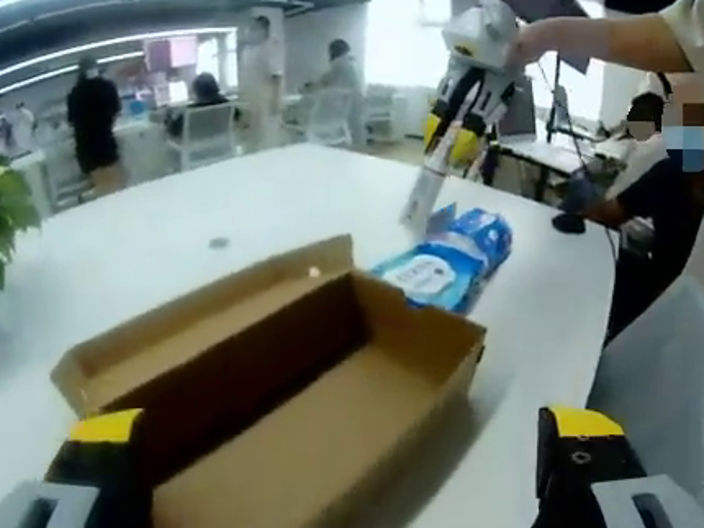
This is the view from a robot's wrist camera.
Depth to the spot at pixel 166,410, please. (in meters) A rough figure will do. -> approx. 0.23 meters
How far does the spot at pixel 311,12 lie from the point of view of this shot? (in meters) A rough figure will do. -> approx. 5.40 meters
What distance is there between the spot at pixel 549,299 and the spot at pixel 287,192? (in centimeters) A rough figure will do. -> approx. 62 centimeters
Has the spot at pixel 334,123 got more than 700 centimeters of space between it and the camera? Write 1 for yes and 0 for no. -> 0
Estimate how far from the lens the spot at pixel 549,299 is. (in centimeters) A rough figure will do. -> approx. 46 centimeters
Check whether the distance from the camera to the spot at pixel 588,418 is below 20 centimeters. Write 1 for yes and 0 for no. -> 1
